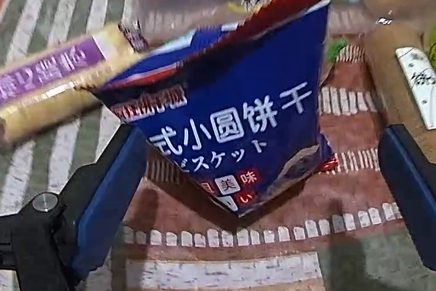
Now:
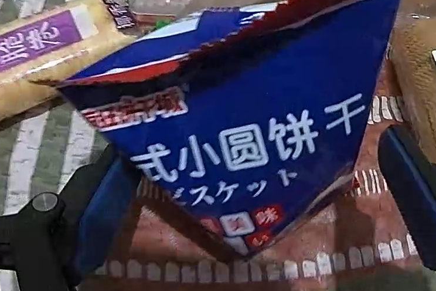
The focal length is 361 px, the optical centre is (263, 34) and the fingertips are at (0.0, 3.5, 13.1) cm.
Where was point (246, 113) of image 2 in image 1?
[228, 101]
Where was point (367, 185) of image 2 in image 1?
[345, 164]
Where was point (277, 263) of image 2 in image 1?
[272, 229]
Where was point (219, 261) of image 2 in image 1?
[223, 230]
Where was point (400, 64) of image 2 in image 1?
[373, 64]
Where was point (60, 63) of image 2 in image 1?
[89, 79]
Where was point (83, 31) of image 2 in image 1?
[105, 53]
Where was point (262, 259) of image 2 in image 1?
[259, 226]
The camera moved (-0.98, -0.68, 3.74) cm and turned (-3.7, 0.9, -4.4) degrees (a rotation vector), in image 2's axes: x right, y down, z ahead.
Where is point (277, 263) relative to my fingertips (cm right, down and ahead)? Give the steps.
In image 1: (272, 229)
Lens distortion: too large to triangulate
Depth by eye ~ 11.6 cm
Right of the camera ~ 0.5 cm
Down from the camera ~ 8.6 cm
Offset = (right, down, depth) - fingertips = (0.5, 8.6, 11.6) - (0.0, 3.5, 13.1) = (0.5, 5.1, -1.5) cm
Would the fingertips close on that exact spot? no
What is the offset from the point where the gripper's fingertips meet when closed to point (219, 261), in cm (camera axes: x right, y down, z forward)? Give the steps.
In image 1: (223, 230)
Lens distortion: too large to triangulate
Depth by eye ~ 11.3 cm
Right of the camera ~ -1.6 cm
Down from the camera ~ 8.4 cm
Offset = (right, down, depth) - fingertips = (-1.6, 8.4, 11.3) - (0.0, 3.5, 13.1) = (-1.6, 4.9, -1.8) cm
Would the fingertips close on that exact spot? no
